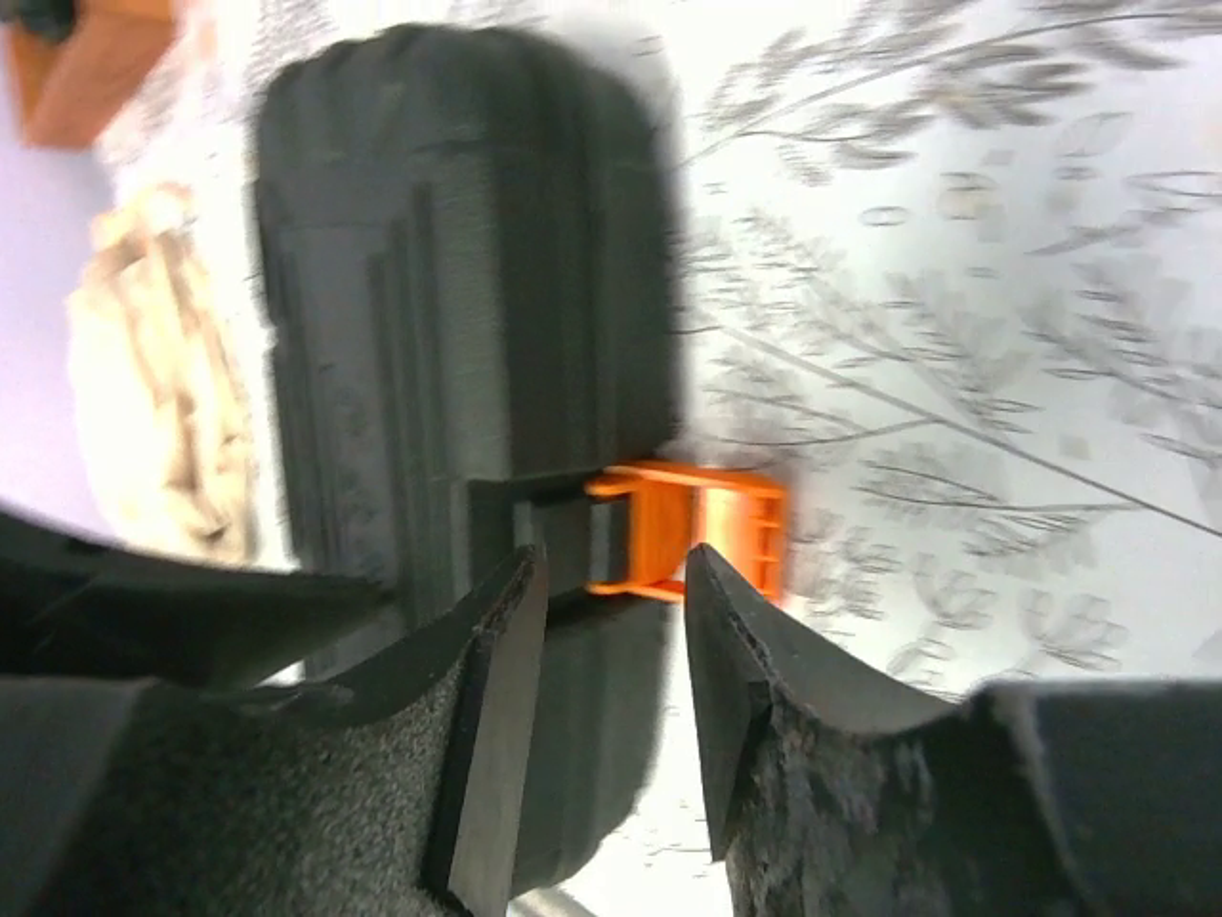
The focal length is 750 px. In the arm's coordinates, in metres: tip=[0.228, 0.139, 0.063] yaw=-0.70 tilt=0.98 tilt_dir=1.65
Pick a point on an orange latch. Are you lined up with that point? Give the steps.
Orange latch: at (684, 507)
Going straight down, the gripper lands at: (769, 507)
Gap right in the image: about -0.026 m
Gap up in the image: about -0.005 m
Image right, in the arm's axes = (cos(yaw), sin(yaw)) = (cos(-0.70), sin(-0.70)) = (0.765, -0.644)
Image up, in the arm's axes = (-sin(yaw), cos(yaw)) = (0.644, 0.765)
Move = gap right * image right + gap up * image up = -0.026 * (0.765, -0.644) + (-0.005) * (0.644, 0.765) = (-0.023, 0.013) m
Goal = tip + move = (0.228, 0.139) + (-0.023, 0.013) = (0.205, 0.152) m
Length of the move = sqrt((-0.023)^2 + 0.013^2) = 0.026 m
Lined up (within 0.02 m)? 0.026 >= 0.02, so no
